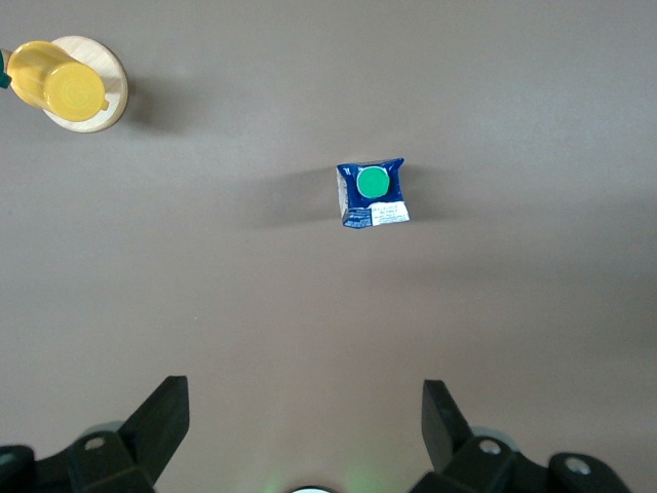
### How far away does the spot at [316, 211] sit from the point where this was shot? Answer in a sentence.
As far as I can tell, the spot at [316, 211] is 0.615 m from the camera.

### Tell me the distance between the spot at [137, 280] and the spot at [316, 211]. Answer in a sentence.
Measured point to point, the spot at [137, 280] and the spot at [316, 211] are 0.311 m apart.

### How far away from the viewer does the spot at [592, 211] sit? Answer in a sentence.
The camera is separated from the spot at [592, 211] by 0.616 m.

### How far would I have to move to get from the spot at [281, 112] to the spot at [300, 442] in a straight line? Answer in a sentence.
The distance of the spot at [281, 112] from the spot at [300, 442] is about 0.551 m.

